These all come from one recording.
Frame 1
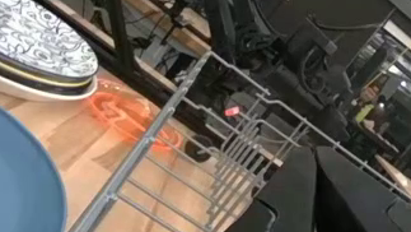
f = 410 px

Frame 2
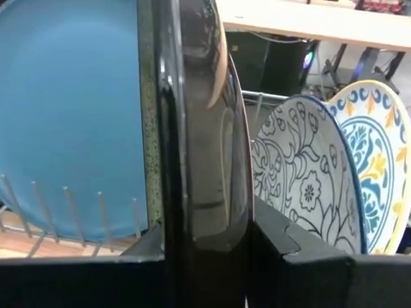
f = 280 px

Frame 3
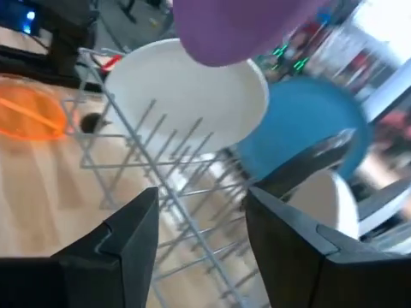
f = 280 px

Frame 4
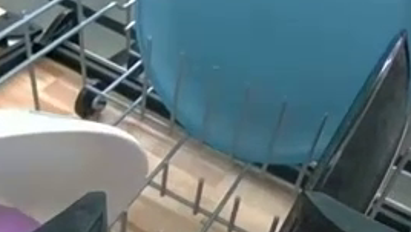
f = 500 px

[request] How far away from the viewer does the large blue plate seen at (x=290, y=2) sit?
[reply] 43.2 cm
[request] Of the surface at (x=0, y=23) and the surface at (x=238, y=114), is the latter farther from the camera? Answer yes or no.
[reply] No
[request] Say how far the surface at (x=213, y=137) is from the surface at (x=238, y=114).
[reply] 3.1 cm
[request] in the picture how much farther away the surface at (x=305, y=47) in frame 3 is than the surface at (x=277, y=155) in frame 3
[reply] 304.5 cm
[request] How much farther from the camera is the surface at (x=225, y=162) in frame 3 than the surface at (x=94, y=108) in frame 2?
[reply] 37.8 cm
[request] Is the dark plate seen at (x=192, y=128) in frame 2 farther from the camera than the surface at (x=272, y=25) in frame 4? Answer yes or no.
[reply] No
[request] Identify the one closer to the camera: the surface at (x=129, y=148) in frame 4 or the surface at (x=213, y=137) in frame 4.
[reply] The surface at (x=129, y=148) in frame 4
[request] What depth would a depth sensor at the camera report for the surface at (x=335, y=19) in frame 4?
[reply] 42.0 cm
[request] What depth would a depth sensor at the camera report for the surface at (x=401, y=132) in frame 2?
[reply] 18.5 cm
